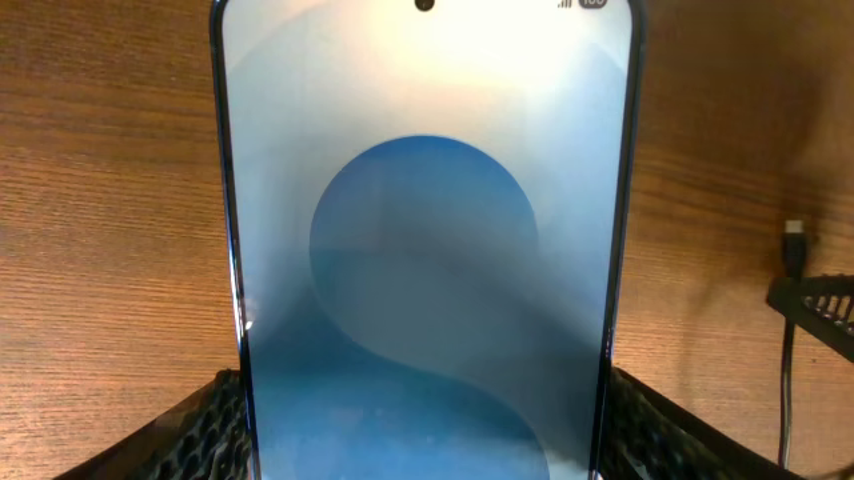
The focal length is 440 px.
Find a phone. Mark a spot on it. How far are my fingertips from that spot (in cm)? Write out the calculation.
Where the fingertips would meet: at (423, 394), depth ≈ 9.5 cm
Phone: at (429, 118), depth ≈ 7.4 cm
Forward = object depth − fingertip depth = 7.4 − 9.5 = -2.1 cm
Right of the fingertips ≈ 0.1 cm
Down from the fingertips ≈ -5.5 cm
Straight-line distance = √(forward² + right² + down²) = √((-2.1)² + 0.1² + (-5.5)²) = 5.9 cm
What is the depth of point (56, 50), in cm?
17.2
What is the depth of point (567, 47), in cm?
7.3
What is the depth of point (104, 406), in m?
0.193
